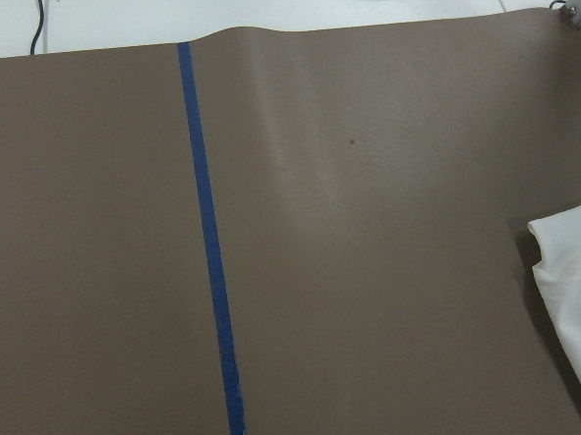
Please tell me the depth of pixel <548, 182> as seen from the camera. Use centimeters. 37.0 centimeters
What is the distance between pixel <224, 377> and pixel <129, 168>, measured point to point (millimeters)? 167 millimeters
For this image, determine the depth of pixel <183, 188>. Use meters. 0.341 meters
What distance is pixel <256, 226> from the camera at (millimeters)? 334 millimeters
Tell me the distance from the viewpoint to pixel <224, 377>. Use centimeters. 29.4 centimeters
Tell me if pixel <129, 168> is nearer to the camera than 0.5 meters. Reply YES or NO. YES
